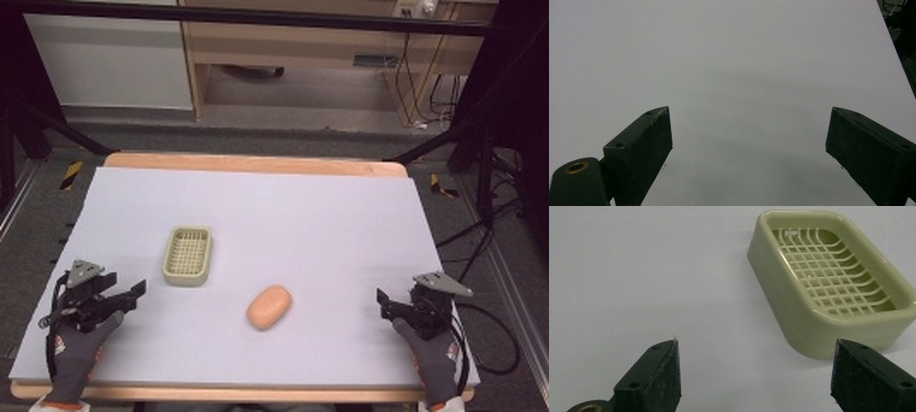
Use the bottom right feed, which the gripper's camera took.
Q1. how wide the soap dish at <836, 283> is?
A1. About 5 inches across.

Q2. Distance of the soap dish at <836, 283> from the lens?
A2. The soap dish at <836, 283> sits about 8 inches away.

